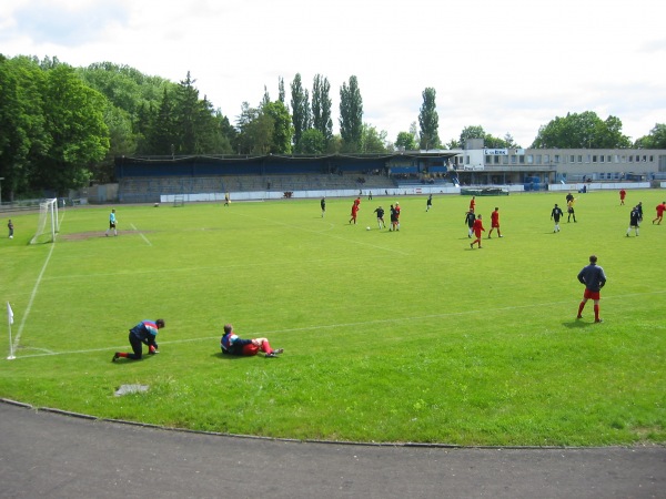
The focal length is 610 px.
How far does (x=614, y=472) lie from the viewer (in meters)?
8.27

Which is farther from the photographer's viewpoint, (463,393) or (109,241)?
(109,241)

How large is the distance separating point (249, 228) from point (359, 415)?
120ft

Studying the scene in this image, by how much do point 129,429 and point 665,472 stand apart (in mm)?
7934

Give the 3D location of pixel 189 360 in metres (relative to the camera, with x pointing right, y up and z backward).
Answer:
(-3.15, -2.44, -13.33)

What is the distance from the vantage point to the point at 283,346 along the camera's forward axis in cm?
1433

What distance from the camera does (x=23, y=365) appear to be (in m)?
13.1

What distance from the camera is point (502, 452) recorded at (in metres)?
8.92

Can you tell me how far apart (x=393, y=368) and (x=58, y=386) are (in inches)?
249

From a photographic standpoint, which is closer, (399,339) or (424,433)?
(424,433)

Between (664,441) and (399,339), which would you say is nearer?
(664,441)

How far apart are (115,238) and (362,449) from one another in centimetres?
3506

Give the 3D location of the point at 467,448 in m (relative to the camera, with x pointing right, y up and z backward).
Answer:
(2.01, -2.97, -9.08)

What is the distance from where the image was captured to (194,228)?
4669cm

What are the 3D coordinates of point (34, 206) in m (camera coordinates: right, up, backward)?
(-36.93, 5.30, -75.38)

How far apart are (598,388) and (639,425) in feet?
4.69

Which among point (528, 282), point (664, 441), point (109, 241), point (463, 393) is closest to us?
point (664, 441)

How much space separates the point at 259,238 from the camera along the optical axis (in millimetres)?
38375

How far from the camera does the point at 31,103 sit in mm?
75562

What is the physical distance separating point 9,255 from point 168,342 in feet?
73.7

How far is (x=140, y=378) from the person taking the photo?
39.0 feet

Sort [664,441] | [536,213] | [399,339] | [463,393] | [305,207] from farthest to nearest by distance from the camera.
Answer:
[305,207], [536,213], [399,339], [463,393], [664,441]

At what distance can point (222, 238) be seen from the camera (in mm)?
38938
